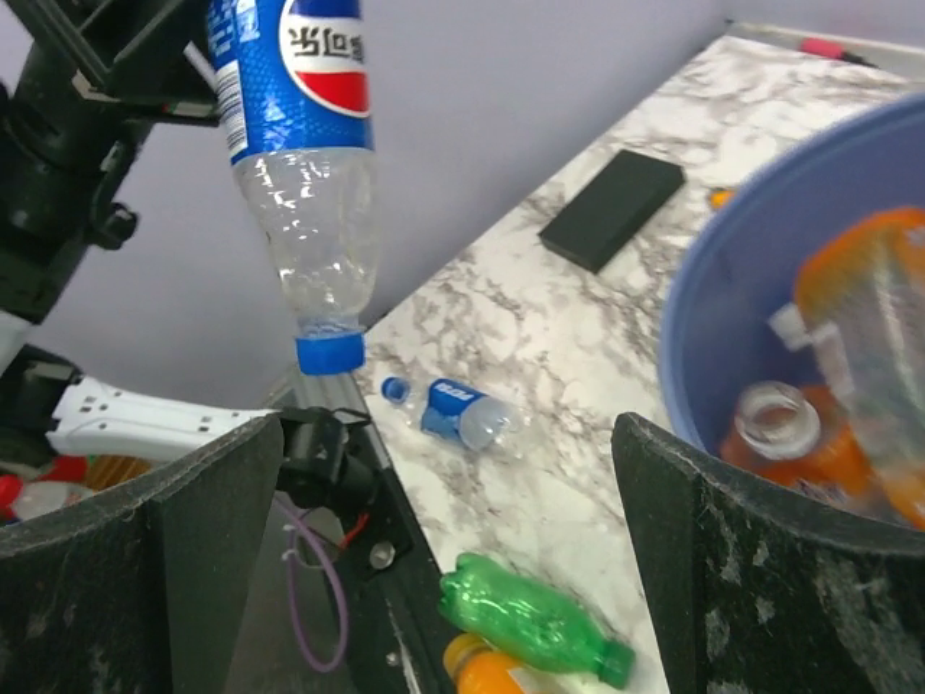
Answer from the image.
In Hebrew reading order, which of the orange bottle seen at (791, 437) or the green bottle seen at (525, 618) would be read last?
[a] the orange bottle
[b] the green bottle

[b] the green bottle

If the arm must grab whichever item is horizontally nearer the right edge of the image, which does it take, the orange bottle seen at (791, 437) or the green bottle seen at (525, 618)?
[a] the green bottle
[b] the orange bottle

[b] the orange bottle

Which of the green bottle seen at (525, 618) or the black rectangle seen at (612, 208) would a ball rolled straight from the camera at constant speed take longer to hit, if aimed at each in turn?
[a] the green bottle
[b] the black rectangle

[b] the black rectangle

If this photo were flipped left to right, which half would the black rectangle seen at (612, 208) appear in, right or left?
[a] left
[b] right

[a] left

